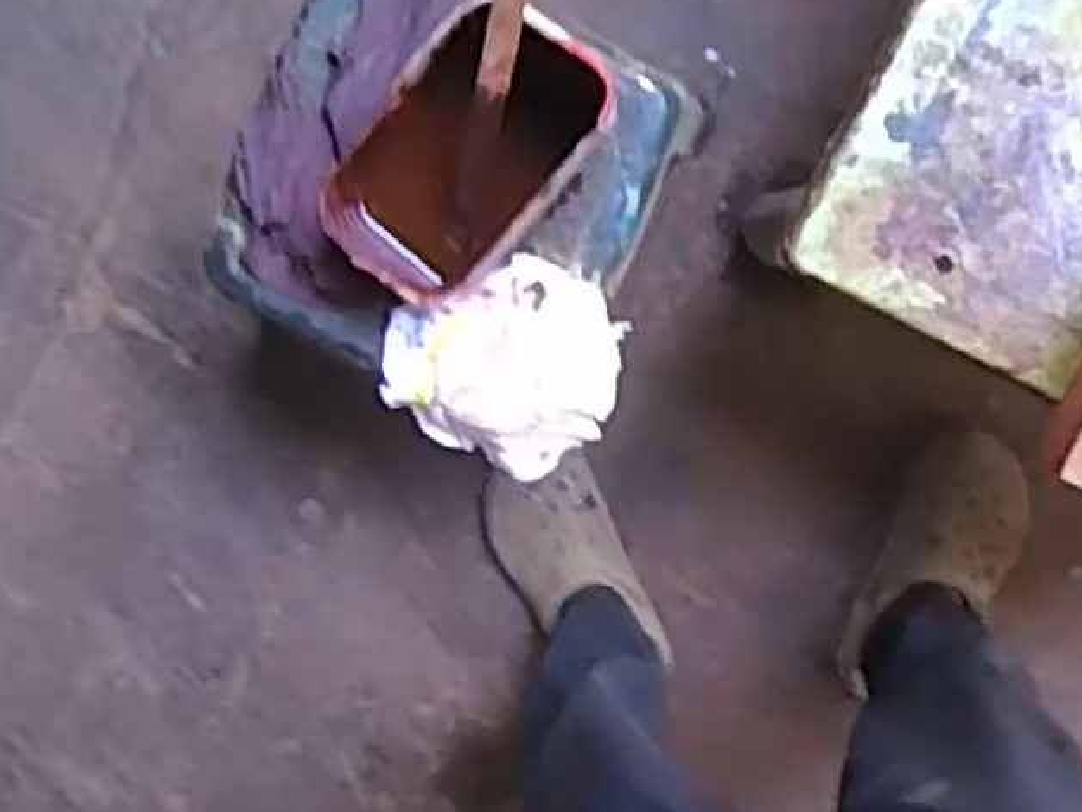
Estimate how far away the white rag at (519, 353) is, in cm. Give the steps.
Endpoints: (393, 311), (613, 410)
Actual span ~ 16.3 cm
Span in the image = sqrt((613 - 393)**2 + (410 - 311)**2) = 241 px
Focal length ~ 1310 px
Distance = focal length * actual span / span in the image = 1310 * 16.3 / 241 = 88.6 cm
